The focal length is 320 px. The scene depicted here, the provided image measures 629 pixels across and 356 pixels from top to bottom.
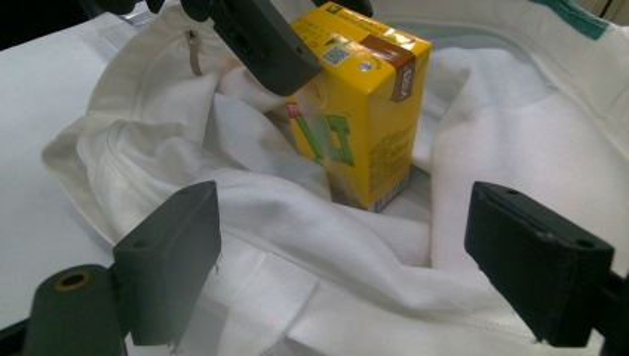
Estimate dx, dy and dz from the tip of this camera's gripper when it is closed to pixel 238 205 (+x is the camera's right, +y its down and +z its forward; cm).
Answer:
(-3.7, 0.2, 0.6)

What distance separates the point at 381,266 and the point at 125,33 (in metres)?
0.484

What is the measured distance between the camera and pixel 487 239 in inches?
3.29

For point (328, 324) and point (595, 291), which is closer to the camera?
point (595, 291)

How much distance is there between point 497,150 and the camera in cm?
15.5

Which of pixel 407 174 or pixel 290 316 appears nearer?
pixel 290 316

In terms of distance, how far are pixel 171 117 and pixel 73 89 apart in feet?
0.763

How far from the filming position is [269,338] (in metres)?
0.109

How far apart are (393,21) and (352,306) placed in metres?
0.189

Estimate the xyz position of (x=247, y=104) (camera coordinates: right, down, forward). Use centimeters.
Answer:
(-4.7, -5.3, 22.9)

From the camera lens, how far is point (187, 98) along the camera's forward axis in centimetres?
22.8

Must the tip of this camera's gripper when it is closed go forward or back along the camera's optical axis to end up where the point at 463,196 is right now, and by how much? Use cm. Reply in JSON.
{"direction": "forward", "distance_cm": 3.8}

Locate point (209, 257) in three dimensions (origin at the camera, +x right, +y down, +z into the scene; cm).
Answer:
(-2.7, 2.0, 8.3)

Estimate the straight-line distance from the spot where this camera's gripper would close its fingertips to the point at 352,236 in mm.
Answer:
15

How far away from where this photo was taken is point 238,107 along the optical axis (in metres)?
0.223

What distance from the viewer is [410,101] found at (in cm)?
15.0

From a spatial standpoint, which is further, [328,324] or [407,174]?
[407,174]

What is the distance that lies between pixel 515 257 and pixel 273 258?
7.1cm

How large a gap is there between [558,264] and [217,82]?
0.783 feet

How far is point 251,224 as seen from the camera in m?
0.116

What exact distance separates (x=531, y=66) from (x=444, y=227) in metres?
0.109

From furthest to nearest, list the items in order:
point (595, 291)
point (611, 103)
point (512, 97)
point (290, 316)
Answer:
point (512, 97), point (611, 103), point (290, 316), point (595, 291)

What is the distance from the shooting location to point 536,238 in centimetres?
6.9

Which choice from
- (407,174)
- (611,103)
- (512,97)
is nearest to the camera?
(611,103)

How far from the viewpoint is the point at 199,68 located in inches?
9.69

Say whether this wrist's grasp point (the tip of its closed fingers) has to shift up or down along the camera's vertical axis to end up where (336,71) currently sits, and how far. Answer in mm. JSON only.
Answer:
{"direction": "up", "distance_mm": 52}

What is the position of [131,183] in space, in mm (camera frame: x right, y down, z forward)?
(-94, 2, 165)
